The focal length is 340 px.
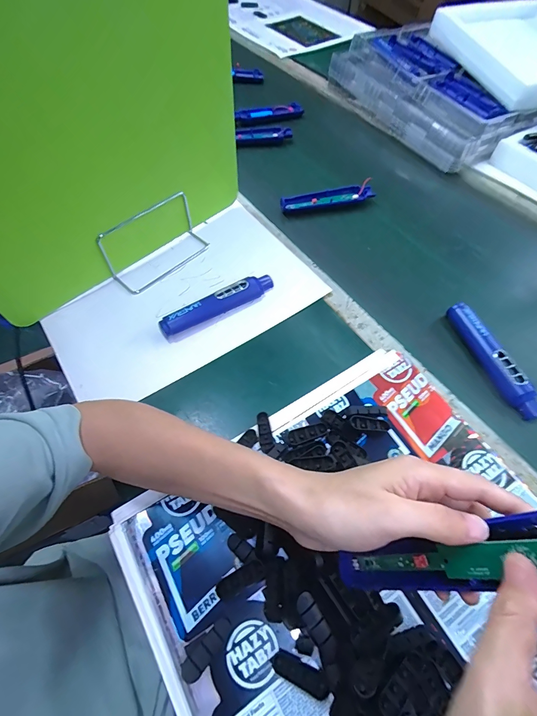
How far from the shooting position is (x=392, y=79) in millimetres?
745

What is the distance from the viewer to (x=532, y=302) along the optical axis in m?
0.71

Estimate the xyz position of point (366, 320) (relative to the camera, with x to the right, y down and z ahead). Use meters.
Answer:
(0.141, -0.053, 0.486)

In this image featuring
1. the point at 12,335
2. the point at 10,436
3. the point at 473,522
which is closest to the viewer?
the point at 473,522

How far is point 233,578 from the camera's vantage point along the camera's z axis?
0.990 ft

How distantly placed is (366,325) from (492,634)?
1.200 feet

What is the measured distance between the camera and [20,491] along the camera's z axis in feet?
0.83

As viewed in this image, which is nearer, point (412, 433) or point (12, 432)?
point (12, 432)

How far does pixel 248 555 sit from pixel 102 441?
0.17 meters

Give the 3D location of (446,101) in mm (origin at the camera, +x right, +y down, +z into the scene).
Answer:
(354, -509, 671)

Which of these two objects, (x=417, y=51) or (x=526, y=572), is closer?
(x=526, y=572)

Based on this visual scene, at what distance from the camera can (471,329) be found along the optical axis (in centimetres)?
46.2

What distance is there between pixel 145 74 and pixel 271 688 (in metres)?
0.52

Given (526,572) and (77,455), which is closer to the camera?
(526,572)

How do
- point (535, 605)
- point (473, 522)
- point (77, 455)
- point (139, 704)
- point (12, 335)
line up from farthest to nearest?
point (12, 335), point (139, 704), point (77, 455), point (473, 522), point (535, 605)

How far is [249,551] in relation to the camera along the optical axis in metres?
0.32

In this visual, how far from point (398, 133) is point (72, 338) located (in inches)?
30.59

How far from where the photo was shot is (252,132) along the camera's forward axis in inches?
28.27

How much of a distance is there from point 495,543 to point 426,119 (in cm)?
78.7

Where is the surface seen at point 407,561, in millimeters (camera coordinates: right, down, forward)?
(96, 141, 235)

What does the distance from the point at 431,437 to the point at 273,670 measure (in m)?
0.27

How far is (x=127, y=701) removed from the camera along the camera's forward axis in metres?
0.35

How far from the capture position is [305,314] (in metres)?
0.49
